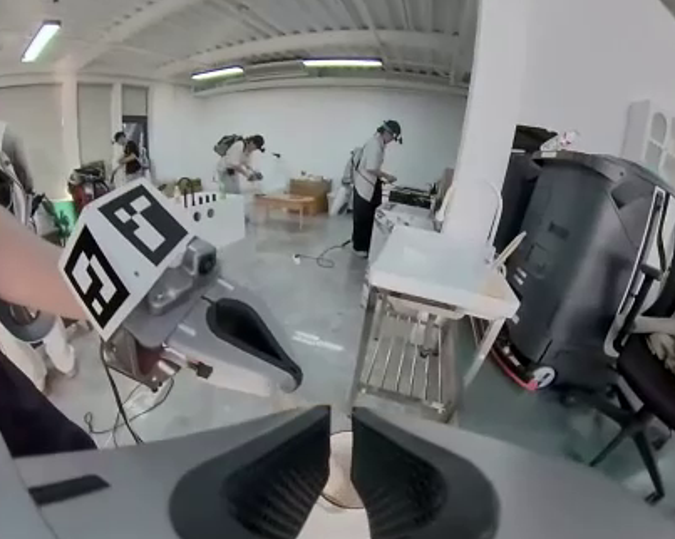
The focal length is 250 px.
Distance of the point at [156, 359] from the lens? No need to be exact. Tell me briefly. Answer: About 18 centimetres.
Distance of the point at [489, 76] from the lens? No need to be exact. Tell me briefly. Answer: About 99 centimetres.
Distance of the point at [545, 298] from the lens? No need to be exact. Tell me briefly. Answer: About 90 centimetres.
